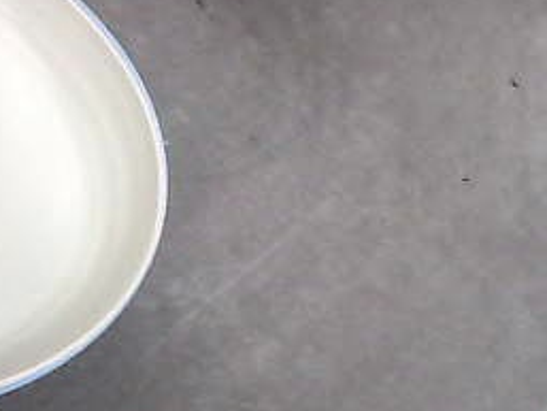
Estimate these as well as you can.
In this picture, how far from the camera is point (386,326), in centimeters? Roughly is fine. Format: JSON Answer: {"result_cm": 43}
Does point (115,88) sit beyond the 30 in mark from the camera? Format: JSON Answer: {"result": false}
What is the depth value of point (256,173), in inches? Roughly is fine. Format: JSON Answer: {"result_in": 17}
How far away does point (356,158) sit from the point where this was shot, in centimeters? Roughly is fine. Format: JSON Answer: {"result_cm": 46}
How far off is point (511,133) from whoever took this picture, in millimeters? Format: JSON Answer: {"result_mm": 515}
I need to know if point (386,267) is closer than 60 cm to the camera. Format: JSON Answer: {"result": true}
